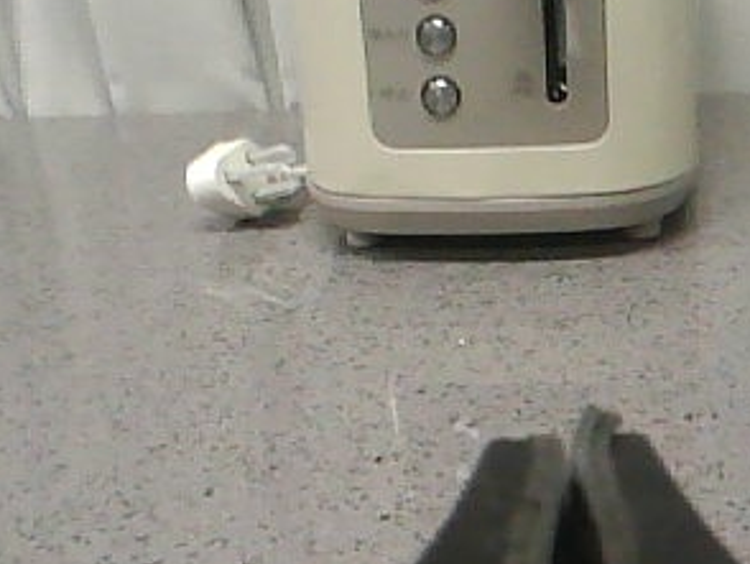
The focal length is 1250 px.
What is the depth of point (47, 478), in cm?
32.5
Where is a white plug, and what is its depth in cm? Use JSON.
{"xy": [241, 177], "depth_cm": 49.0}
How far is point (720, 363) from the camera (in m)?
0.37
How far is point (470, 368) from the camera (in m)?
0.37
